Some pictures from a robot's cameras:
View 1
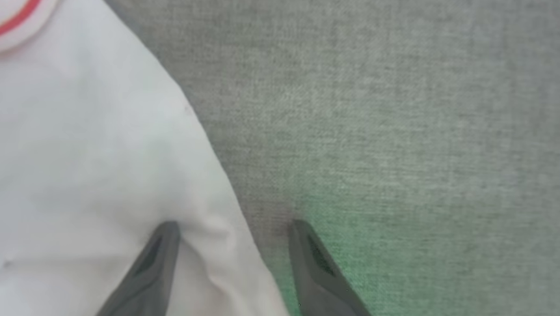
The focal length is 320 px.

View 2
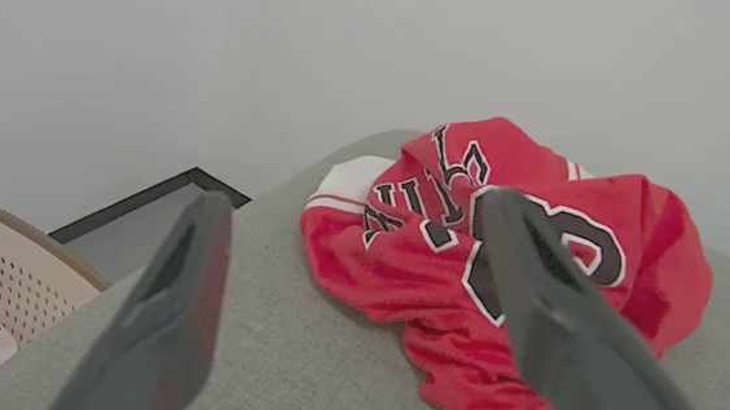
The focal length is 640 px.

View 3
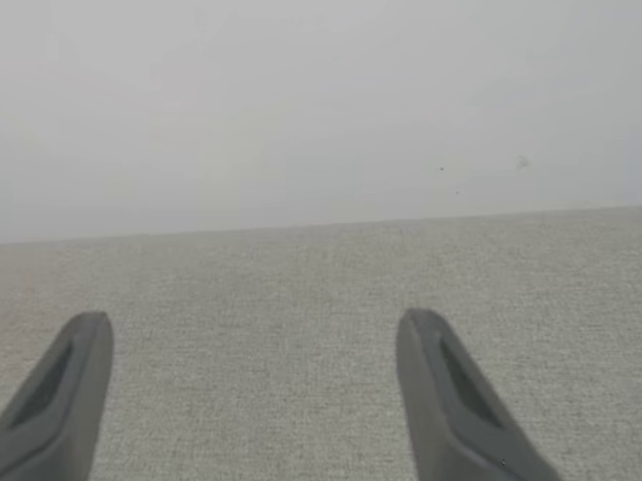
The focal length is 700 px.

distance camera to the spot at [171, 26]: 53.8 cm
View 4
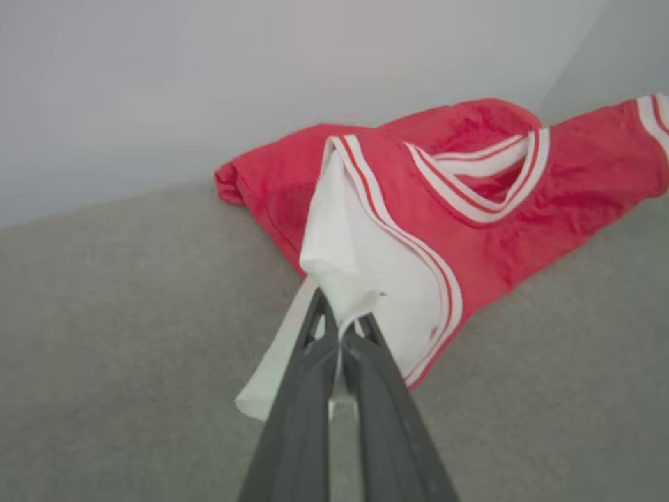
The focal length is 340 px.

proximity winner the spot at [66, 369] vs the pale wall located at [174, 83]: the spot at [66, 369]
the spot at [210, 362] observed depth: 22.8 cm
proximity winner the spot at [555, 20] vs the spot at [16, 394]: the spot at [16, 394]
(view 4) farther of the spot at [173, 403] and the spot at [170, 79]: the spot at [170, 79]
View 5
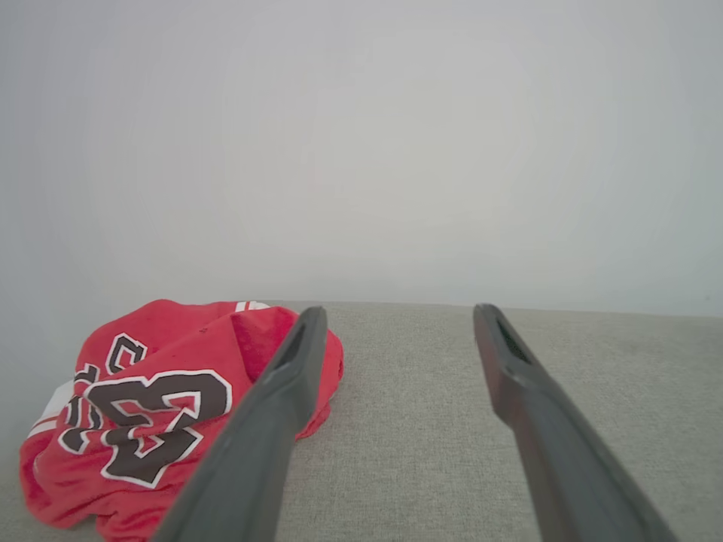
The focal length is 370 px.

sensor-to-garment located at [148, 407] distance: 22.4 cm
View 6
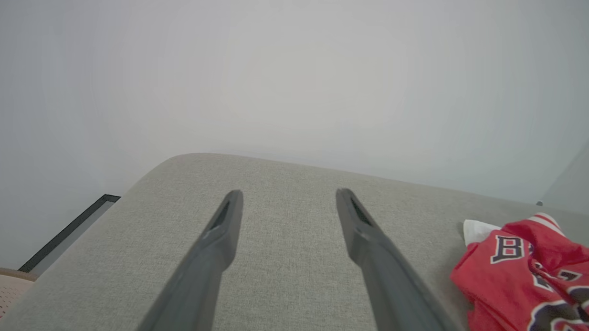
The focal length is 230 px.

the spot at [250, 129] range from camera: 61.7 cm
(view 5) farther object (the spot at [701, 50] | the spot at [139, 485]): the spot at [701, 50]
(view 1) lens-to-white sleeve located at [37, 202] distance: 8.5 cm
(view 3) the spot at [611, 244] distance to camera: 40.0 cm
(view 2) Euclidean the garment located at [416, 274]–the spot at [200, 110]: 74.1 cm
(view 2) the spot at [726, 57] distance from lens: 61.9 cm
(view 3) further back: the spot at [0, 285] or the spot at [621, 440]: the spot at [0, 285]
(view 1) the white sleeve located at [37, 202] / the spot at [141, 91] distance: 4.6 cm
